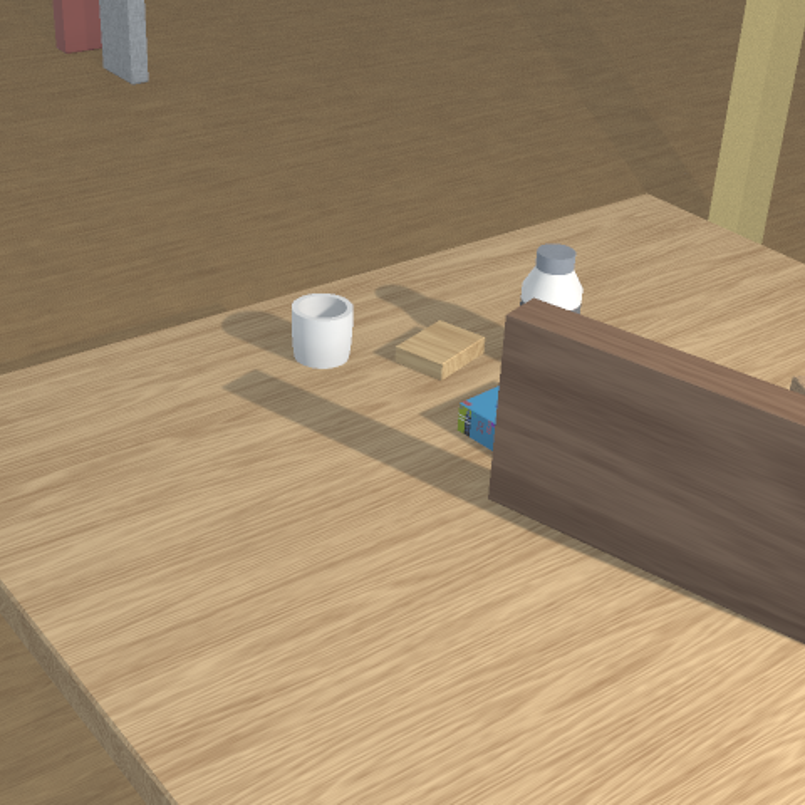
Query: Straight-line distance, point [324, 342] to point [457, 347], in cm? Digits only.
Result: 10.7
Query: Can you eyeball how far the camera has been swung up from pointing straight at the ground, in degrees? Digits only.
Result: 59
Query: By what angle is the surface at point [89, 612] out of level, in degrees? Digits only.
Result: 0
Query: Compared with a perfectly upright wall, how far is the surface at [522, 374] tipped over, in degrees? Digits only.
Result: 0
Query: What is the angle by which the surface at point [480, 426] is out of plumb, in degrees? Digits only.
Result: 1
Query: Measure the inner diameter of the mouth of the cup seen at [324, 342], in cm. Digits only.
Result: 3.9
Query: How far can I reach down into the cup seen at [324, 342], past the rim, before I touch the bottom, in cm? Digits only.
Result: 4.0
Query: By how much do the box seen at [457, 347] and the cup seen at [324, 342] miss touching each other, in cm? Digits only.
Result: 3.6
